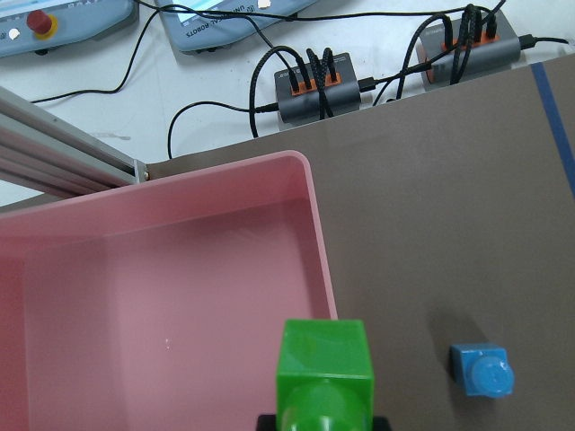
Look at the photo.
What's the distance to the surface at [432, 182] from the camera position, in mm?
363 millimeters.

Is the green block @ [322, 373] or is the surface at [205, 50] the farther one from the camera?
The surface at [205, 50].

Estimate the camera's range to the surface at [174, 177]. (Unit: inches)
11.6 inches.

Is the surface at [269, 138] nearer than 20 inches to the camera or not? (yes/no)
Yes.

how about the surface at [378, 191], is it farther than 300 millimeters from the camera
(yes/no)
Yes.

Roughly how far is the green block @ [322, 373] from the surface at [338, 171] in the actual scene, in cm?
26.8 centimeters.

